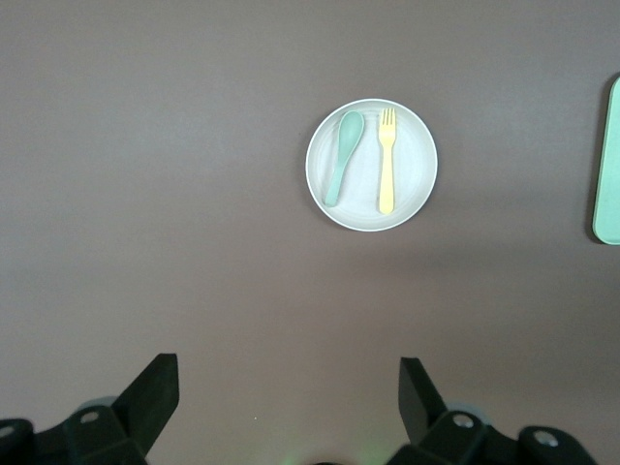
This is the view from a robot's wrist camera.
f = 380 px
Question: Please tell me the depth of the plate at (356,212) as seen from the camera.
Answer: 61 centimetres

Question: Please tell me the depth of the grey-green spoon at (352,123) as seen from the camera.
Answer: 57 centimetres

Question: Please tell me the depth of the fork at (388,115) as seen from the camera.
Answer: 57 centimetres

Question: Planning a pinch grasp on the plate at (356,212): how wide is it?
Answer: 20 centimetres

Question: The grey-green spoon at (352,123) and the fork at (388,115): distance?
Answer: 6 centimetres

